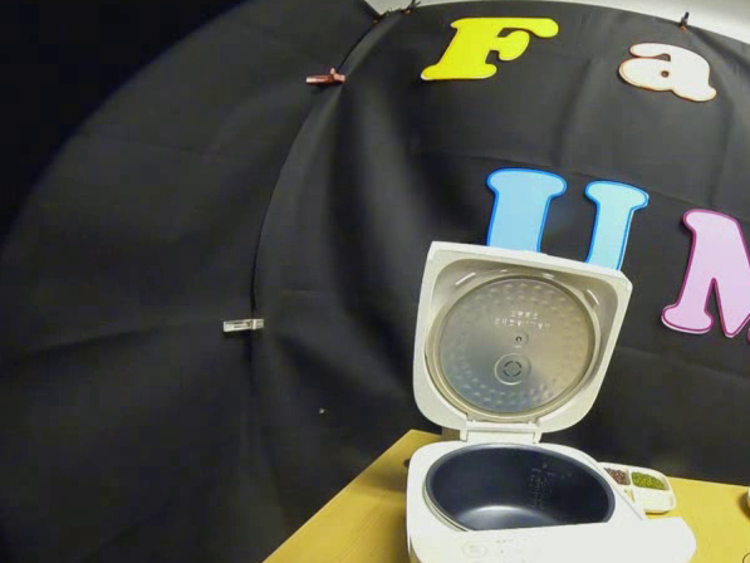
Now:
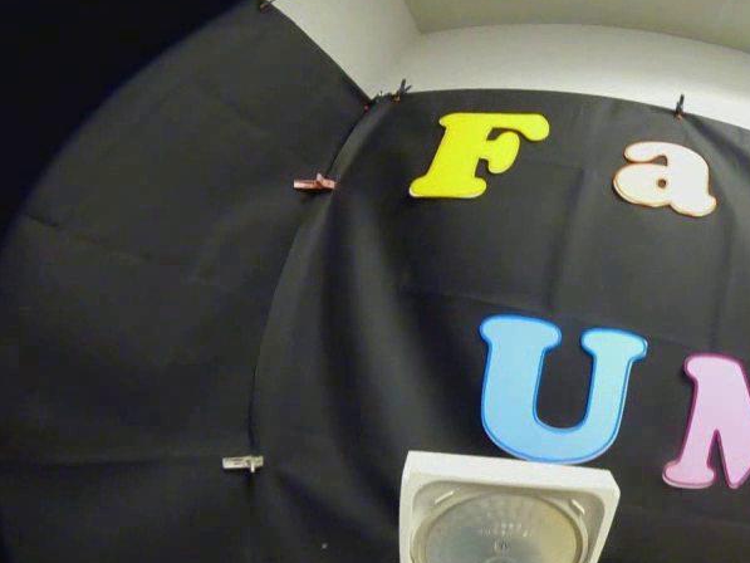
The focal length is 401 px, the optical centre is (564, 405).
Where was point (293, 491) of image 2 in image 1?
[292, 351]
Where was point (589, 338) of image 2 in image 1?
[593, 188]
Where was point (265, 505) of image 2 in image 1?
[263, 367]
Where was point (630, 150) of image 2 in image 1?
[635, 47]
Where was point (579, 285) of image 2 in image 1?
[585, 146]
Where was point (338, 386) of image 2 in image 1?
[343, 244]
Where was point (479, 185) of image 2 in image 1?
[489, 69]
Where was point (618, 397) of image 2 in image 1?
[620, 241]
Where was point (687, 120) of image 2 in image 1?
[691, 30]
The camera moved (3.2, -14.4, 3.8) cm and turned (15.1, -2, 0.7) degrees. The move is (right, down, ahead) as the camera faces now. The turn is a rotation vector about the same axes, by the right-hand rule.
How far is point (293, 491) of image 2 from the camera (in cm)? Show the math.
Same point in image 1: (292, 351)
Lens distortion: too large to triangulate
Estimated depth ~ 74.5 cm
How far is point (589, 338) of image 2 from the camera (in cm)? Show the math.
Same point in image 1: (593, 188)
Lens distortion: too large to triangulate
Estimated depth ~ 76.8 cm
